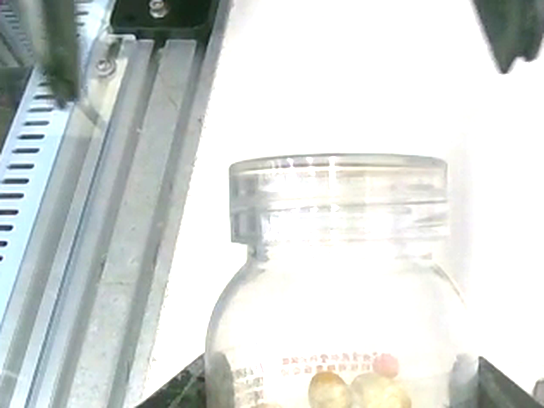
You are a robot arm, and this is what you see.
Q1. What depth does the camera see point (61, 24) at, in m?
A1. Approx. 0.134 meters

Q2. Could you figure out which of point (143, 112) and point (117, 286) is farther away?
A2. Point (143, 112)

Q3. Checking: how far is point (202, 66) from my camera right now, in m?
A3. Approx. 0.466 meters

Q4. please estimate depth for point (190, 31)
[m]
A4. Approx. 0.479 meters

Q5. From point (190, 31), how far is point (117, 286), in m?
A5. Approx. 0.190 meters

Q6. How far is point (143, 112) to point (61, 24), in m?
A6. Approx. 0.323 meters

